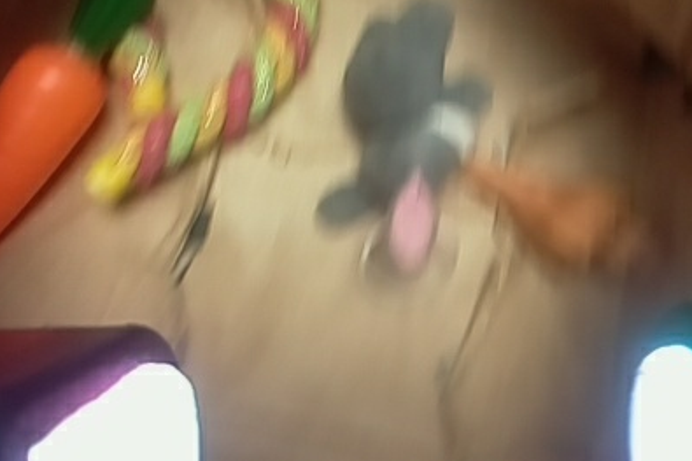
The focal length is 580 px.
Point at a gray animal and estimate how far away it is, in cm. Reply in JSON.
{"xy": [414, 123], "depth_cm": 19.0}
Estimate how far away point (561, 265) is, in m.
0.21
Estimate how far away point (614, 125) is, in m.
0.22
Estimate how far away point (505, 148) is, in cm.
22.2
